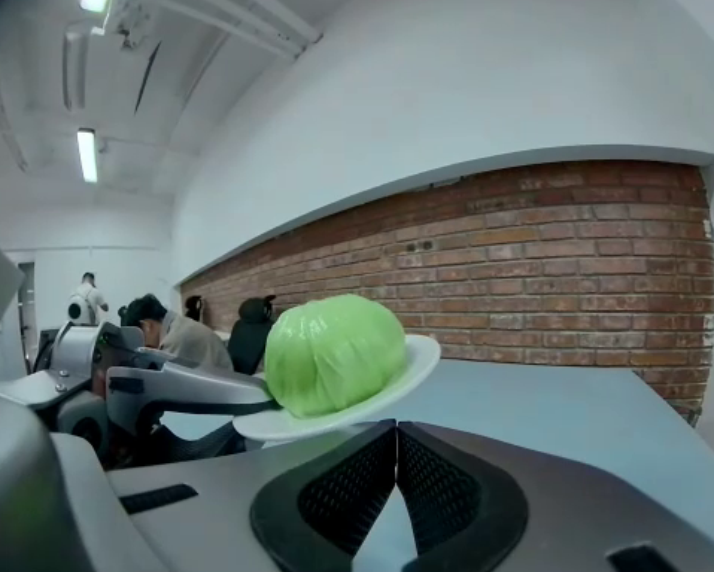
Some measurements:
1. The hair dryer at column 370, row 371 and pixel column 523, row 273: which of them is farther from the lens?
not found
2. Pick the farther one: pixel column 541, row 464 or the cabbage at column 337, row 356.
the cabbage at column 337, row 356
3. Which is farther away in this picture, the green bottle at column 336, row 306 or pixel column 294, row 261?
no green bottle in view
